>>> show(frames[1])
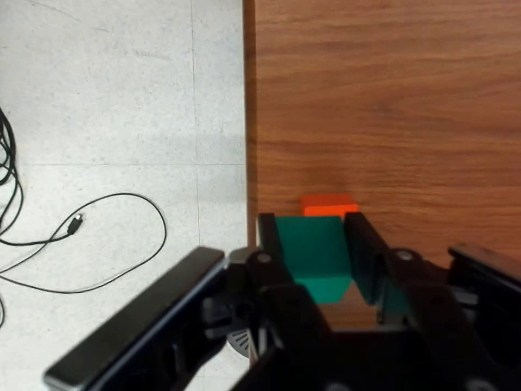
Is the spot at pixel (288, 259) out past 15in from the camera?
Nope

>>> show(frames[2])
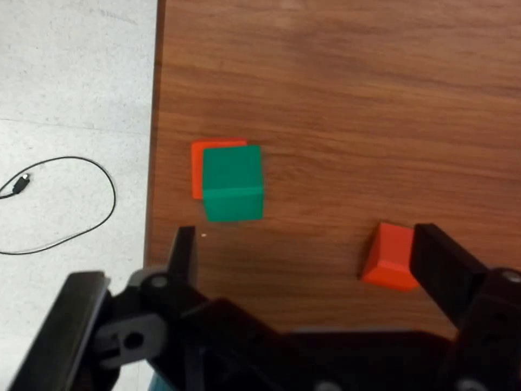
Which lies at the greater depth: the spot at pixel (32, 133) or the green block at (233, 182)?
The spot at pixel (32, 133)

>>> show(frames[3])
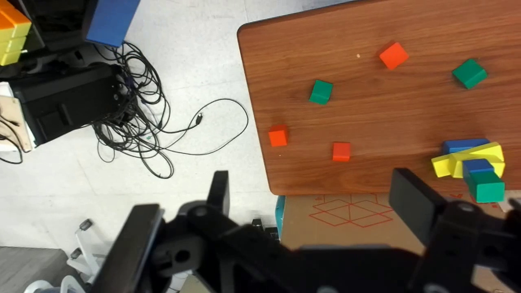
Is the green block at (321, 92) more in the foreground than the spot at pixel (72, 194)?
Yep

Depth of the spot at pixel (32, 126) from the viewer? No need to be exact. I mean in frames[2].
39in

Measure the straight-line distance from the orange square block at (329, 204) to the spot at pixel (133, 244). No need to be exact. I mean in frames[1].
37in

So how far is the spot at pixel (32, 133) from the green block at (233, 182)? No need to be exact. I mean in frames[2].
39in

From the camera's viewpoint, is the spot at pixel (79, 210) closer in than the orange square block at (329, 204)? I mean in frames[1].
Nope

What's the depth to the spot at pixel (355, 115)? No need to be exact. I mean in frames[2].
9in

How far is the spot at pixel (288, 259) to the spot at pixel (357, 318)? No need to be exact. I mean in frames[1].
5in

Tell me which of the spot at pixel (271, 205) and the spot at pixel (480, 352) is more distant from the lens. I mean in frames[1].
The spot at pixel (271, 205)

